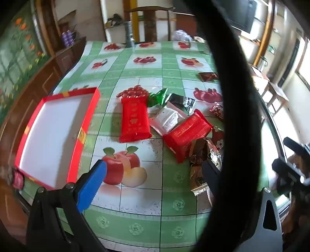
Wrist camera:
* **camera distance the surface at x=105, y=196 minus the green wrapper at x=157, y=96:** -0.084 m.
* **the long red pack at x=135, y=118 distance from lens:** 0.238 m.
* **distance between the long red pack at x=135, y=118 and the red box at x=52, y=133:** 0.230 m.
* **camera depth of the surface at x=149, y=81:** 0.327 m.
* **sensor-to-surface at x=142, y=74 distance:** 0.349 m.
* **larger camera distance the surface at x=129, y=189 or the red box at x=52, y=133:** The red box at x=52, y=133.
